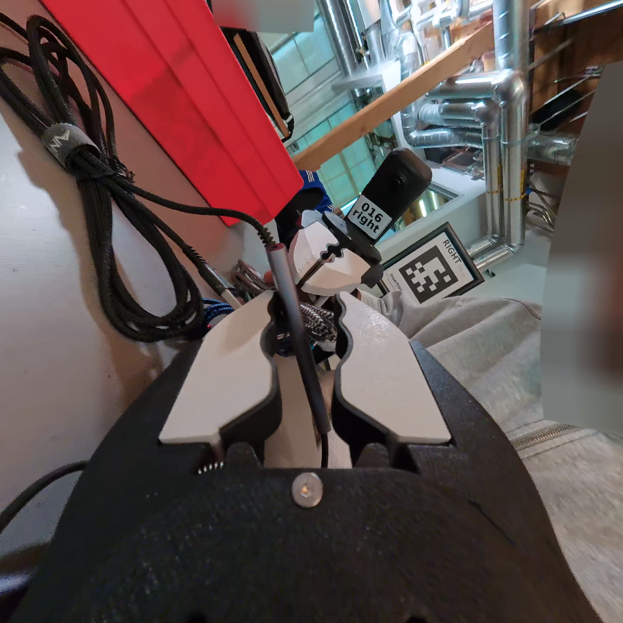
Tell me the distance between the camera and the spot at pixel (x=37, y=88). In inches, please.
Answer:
5.7 in.
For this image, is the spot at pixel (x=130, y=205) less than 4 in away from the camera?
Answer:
Nope.
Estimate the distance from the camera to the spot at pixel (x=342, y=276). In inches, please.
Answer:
7.1 in.
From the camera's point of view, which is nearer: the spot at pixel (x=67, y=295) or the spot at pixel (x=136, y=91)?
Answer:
The spot at pixel (x=67, y=295).
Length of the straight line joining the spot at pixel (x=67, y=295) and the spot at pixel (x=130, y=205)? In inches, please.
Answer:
2.5 in.
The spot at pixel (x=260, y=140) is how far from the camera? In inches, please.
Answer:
10.0 in.
